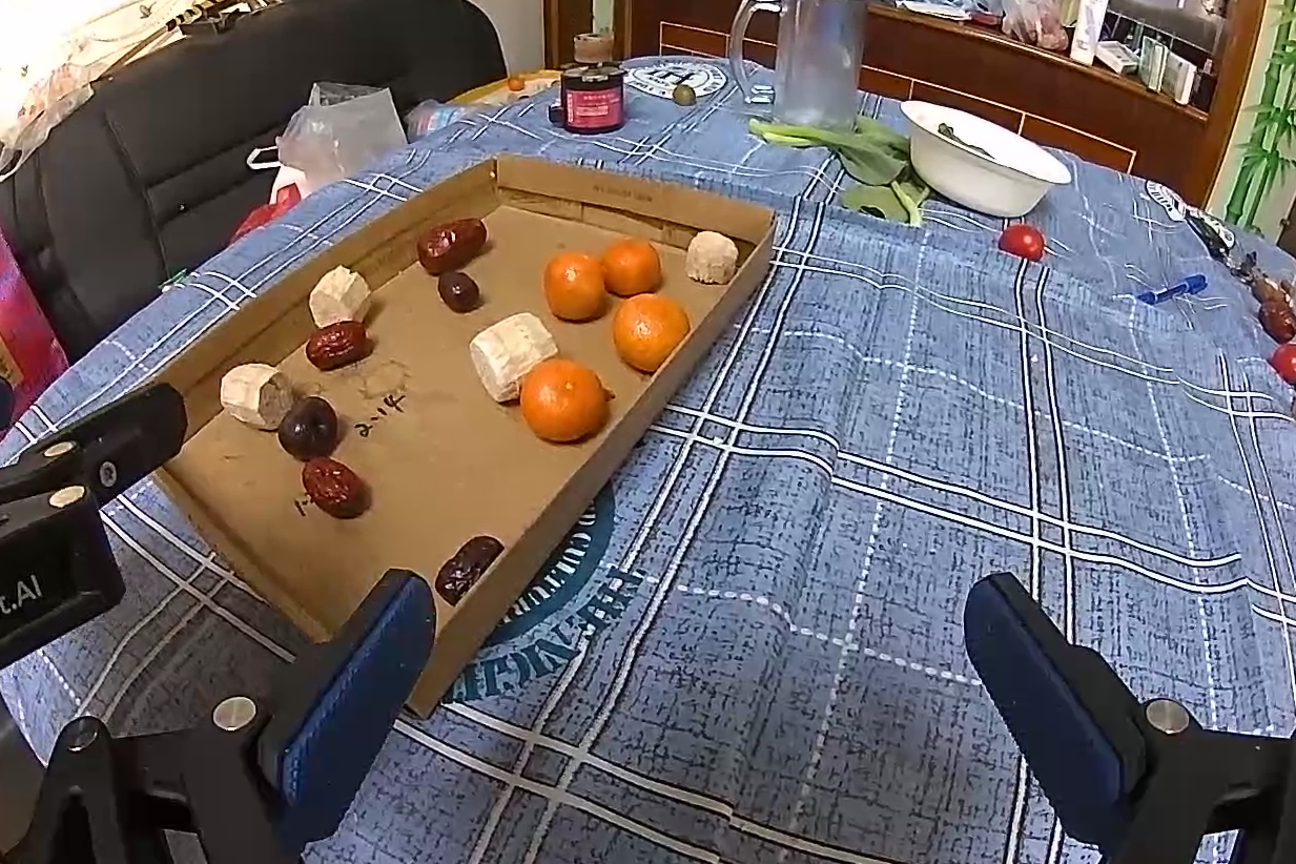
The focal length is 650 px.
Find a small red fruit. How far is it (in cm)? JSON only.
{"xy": [1021, 239], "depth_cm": 40.4}
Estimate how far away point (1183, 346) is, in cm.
34.5
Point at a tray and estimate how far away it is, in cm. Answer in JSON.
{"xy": [454, 467], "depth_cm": 24.5}
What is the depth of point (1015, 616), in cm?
8.5
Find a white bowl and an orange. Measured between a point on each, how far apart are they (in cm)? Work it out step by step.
White bowl: at (985, 167), depth ~ 42.2 cm
Orange: at (564, 399), depth ~ 24.7 cm
Offset in the image plane ~ 31.1 cm
Depth offset = 42.2 - 24.7 = 17.5 cm
Total distance = sqrt(offset in the image plane**2 + depth offset**2) = sqrt(31.1**2 + 17.5**2) = 35.7 cm
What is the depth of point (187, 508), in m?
0.173
